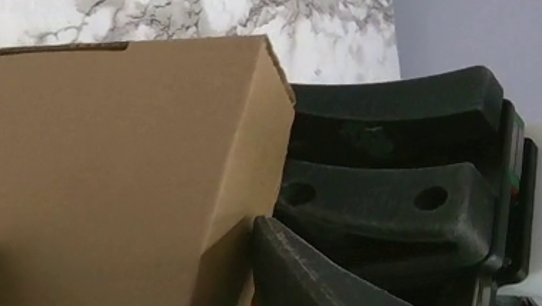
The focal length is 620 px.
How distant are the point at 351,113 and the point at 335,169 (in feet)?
0.07

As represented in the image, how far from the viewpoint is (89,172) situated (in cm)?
15.0

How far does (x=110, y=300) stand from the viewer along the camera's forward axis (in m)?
0.13

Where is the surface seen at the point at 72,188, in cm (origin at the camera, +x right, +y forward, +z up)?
(-5.0, 14.9, -0.9)

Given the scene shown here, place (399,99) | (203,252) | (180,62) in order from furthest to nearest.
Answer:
(399,99) > (180,62) > (203,252)

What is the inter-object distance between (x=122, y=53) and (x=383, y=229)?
8.3cm

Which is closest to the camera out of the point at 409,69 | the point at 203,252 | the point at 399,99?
the point at 203,252

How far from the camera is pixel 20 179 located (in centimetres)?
15.4

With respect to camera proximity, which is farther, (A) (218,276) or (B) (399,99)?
(B) (399,99)

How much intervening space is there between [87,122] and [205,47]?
37mm

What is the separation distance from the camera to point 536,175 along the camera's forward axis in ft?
0.61

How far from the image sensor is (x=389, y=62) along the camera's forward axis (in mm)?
738

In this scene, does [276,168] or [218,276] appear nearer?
[218,276]

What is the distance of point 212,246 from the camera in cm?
13.5

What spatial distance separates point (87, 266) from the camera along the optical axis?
0.14 m

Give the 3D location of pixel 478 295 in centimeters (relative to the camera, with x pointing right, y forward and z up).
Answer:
(4.7, 15.5, -3.3)

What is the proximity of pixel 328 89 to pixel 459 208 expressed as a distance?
6.2 centimetres

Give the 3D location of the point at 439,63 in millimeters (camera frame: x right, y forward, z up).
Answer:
(193, 782, 106)

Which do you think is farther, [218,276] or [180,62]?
[180,62]

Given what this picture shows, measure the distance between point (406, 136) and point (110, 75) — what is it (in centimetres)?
8.4

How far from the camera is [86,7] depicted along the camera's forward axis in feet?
0.94

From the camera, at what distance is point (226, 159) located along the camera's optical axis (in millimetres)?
143

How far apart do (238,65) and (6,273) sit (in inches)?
3.02
